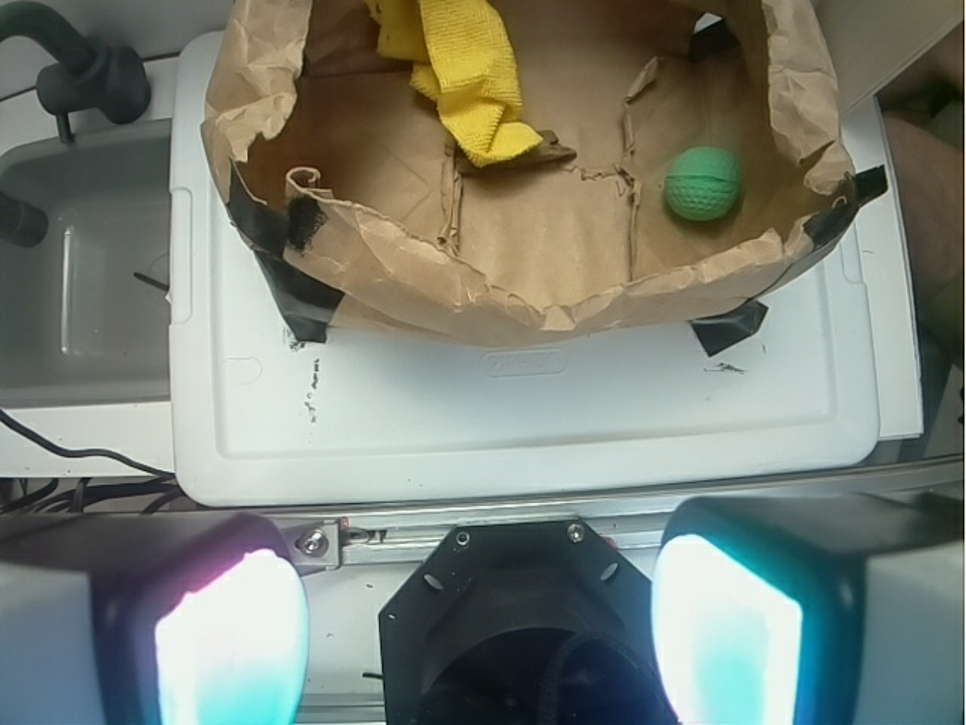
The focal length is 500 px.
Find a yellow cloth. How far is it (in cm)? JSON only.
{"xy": [461, 68], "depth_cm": 24.1}
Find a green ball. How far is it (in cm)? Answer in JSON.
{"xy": [704, 185], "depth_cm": 25.1}
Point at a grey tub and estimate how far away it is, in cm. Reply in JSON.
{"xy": [91, 271], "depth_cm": 31.3}
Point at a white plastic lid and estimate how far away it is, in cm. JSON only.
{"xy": [527, 408], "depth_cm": 28.3}
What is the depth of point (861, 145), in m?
0.286
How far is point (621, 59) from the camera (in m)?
0.276
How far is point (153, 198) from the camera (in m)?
0.310
